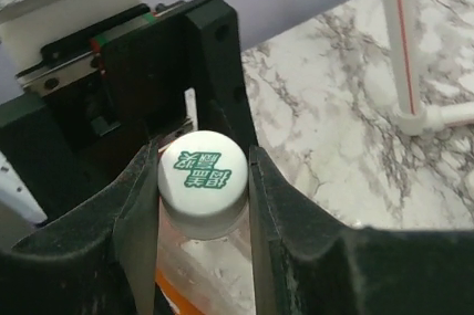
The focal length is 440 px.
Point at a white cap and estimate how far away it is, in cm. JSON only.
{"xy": [203, 176], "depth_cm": 13.3}
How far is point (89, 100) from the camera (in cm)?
19.3
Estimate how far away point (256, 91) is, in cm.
69.4
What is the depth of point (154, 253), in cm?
10.4
